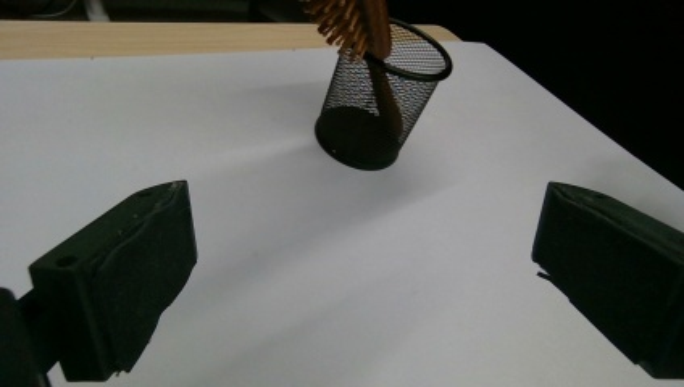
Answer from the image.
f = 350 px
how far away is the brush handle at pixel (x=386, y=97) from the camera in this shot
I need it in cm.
~25.6cm.

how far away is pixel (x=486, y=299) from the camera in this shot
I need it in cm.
~25.7cm.

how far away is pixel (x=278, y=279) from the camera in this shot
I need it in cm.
~21.8cm.

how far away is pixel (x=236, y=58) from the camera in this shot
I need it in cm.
~36.1cm.

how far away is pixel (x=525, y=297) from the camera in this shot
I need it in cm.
~26.9cm.

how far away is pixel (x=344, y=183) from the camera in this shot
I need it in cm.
~29.1cm.

